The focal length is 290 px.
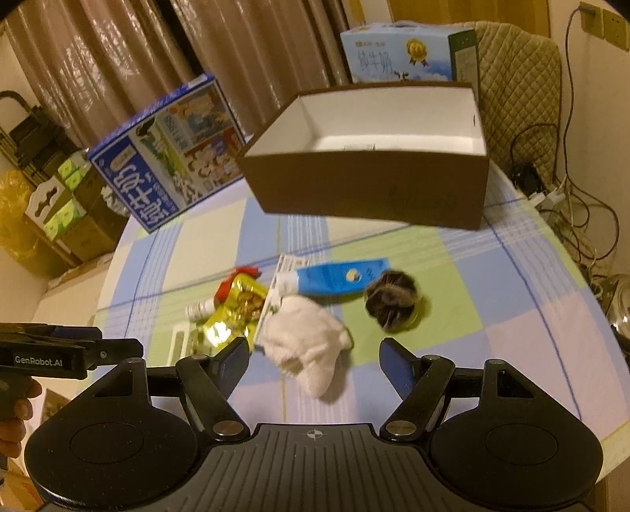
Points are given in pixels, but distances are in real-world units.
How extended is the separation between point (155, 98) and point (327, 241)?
5.177ft

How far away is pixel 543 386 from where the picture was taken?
212 millimetres

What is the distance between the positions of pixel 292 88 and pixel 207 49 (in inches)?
20.70

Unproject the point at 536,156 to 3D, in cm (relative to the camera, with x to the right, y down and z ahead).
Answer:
(69.1, -36.2, 67.8)

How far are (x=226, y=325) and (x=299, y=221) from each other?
198 mm

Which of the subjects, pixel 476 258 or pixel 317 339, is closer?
pixel 317 339

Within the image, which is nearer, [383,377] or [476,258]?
[383,377]

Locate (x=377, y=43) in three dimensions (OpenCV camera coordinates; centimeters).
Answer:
(12.7, -46.8, 45.8)

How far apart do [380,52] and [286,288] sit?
52.3 centimetres

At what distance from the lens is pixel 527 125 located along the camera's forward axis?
0.610m

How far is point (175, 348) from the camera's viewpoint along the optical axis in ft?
1.122

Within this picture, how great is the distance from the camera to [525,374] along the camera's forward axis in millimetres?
228

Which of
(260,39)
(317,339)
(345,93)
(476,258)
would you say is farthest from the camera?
(260,39)

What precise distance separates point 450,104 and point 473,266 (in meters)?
0.313

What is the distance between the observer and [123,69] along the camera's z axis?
1076mm

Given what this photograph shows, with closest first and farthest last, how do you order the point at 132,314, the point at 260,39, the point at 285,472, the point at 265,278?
the point at 285,472
the point at 265,278
the point at 132,314
the point at 260,39

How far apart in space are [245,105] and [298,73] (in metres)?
0.345

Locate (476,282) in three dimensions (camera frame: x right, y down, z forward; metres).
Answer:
(0.189, 0.011, 0.309)

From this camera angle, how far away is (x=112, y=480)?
0.034 meters

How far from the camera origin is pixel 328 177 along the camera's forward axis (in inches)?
14.59

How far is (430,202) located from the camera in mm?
343

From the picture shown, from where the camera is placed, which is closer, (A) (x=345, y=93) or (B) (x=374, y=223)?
(B) (x=374, y=223)

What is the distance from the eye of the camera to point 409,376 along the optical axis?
0.094 metres
